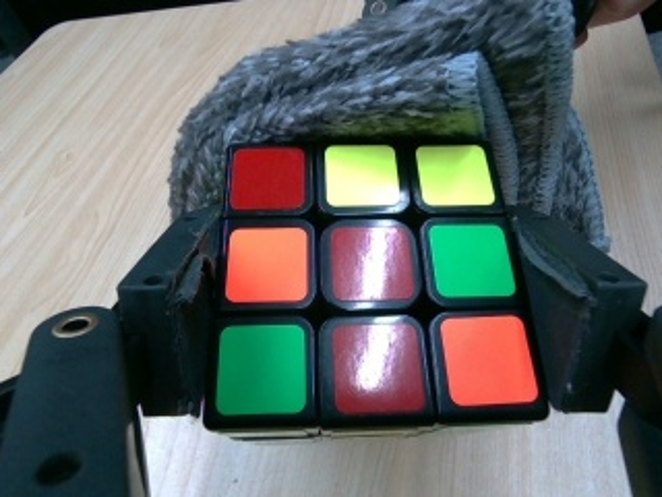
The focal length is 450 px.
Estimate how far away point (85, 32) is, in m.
0.502
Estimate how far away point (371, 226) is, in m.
0.094
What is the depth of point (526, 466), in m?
0.168
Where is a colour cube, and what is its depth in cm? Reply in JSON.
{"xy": [371, 340], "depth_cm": 8.3}
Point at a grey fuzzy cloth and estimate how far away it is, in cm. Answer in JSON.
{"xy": [452, 67], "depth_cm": 10.6}
